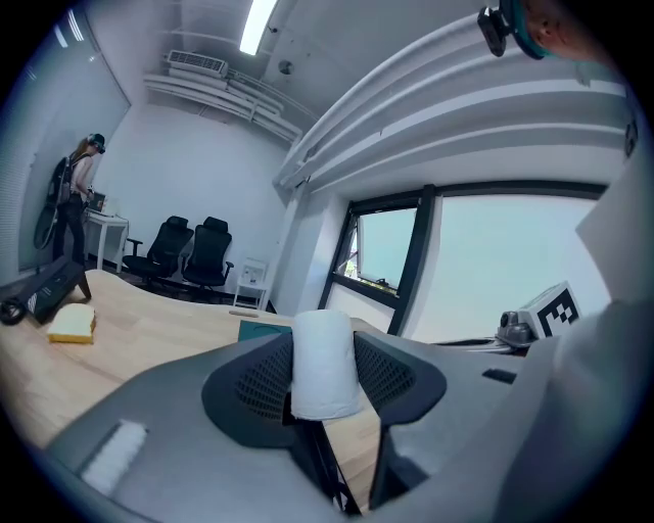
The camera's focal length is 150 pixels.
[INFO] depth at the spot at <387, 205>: 53.5 inches
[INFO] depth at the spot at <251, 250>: 89.5 inches
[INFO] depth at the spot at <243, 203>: 83.2 inches
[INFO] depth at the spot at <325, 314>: 3.8 inches
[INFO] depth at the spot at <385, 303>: 43.4 inches
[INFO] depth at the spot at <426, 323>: 35.0 inches
